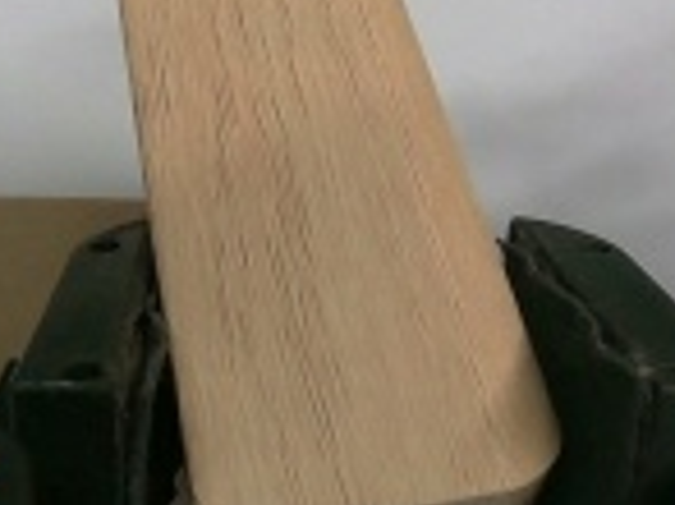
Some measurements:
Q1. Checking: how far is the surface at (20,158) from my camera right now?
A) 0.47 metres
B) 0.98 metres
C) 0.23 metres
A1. C

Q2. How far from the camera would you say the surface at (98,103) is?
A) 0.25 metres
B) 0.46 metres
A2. A

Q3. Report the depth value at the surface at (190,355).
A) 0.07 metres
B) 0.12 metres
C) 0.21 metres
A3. A

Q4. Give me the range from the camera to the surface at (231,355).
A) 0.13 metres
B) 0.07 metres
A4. B

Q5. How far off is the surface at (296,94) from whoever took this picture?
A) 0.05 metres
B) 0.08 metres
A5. B

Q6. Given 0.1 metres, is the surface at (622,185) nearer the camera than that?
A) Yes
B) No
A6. B

